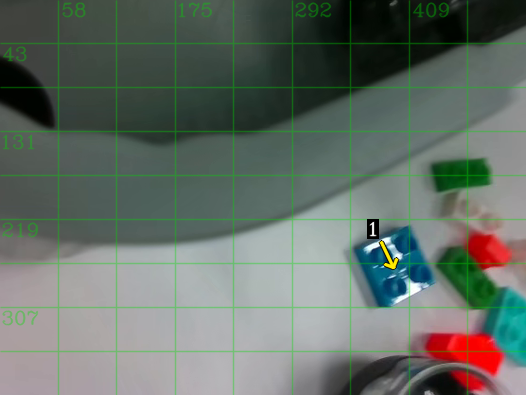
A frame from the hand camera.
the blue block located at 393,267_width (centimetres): 3.1
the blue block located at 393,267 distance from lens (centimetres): 27.9
